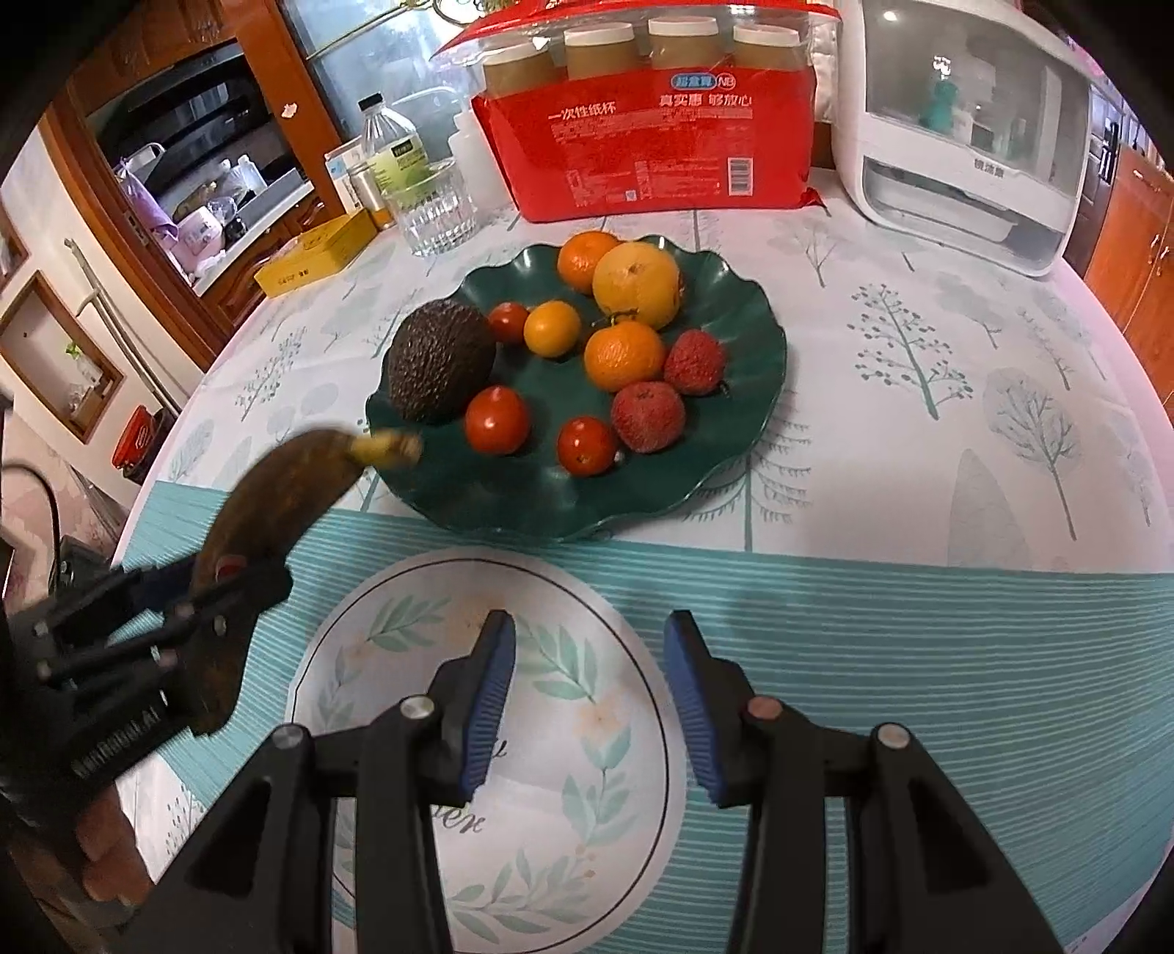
### If the gripper traveled in a straight line from the camera to each object, which trip would be longer, the lychee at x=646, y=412 or the browned banana?
The lychee

### Under the rule 'ignore the avocado unless it is the farther of it and the browned banana from the lens', is the avocado ignored?
No

### To stop the lychee from being pushed sideways into the avocado, which side of the lychee should a stopper go on, right or left, as the camera sees it?
Left

### In a pixel editor, which arrow, left or right, would you hold to drag a marker placed on the lychee over to the avocado?
Left

### If the browned banana were pushed a little toward the left edge of the frame, would it get farther from the centre?
Yes

